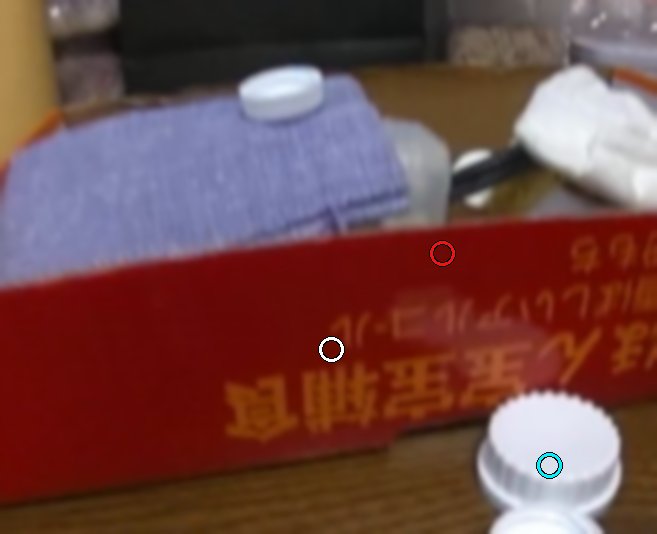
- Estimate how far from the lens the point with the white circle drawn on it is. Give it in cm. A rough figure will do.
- I'd estimate 17 centimetres.
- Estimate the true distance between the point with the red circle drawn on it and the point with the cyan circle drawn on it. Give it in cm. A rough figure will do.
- Somewhere around 6 centimetres.
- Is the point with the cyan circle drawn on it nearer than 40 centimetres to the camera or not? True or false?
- True
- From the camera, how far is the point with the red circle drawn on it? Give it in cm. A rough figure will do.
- Depth: 16 centimetres.
